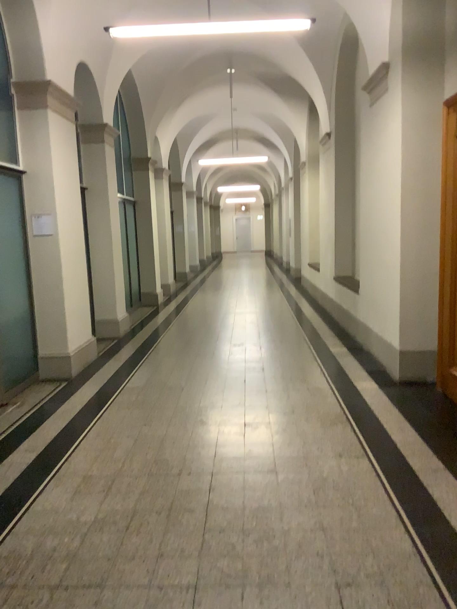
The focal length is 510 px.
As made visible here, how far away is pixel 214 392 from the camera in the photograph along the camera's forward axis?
4.67 m

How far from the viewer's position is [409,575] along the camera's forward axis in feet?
7.14

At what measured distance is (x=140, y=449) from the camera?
354 centimetres

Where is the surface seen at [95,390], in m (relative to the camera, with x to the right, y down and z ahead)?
(-1.27, 0.89, 4.86)

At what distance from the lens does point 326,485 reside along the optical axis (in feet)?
9.73

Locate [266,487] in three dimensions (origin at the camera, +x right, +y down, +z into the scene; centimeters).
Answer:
(23, 111, 296)

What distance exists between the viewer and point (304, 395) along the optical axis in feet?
14.9

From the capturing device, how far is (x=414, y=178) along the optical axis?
4633 millimetres

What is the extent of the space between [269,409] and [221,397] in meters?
0.51

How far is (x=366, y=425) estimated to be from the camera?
3.83m

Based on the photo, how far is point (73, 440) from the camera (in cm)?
374

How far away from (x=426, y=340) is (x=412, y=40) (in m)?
2.72

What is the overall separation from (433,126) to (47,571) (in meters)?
4.47

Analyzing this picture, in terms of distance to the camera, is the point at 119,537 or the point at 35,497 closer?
the point at 119,537

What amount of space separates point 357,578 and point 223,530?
69cm

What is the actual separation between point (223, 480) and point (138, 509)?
55 cm

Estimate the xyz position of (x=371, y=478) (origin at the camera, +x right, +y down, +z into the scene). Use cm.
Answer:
(86, 108, 304)

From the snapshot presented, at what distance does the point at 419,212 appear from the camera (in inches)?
185

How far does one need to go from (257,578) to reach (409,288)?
3.31 metres
